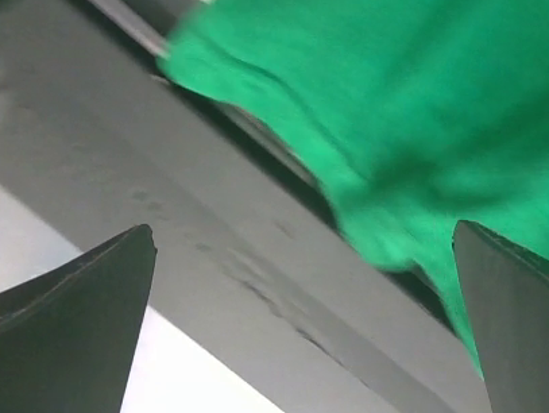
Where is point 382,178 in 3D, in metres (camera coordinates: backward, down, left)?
(-0.187, -0.010, -0.040)

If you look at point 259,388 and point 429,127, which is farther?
point 259,388

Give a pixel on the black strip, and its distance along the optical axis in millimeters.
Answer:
[225,247], 240 millimeters

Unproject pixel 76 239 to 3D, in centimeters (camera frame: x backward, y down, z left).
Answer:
(-27.5, 1.6, 10.0)

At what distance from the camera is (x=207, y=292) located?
263 mm

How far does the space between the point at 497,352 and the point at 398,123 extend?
0.083 m

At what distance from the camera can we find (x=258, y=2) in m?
0.158

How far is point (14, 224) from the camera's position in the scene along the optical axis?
0.288m

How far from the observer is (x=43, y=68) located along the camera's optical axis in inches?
8.45

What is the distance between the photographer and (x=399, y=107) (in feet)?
0.548

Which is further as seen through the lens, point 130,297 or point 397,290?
point 397,290

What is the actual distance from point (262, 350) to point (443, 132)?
158mm

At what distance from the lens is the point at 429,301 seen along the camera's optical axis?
218 mm

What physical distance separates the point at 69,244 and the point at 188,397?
123 millimetres

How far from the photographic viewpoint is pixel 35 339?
0.089m

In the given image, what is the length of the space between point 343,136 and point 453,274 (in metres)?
0.069

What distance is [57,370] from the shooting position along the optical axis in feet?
0.317

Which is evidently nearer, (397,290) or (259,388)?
(397,290)
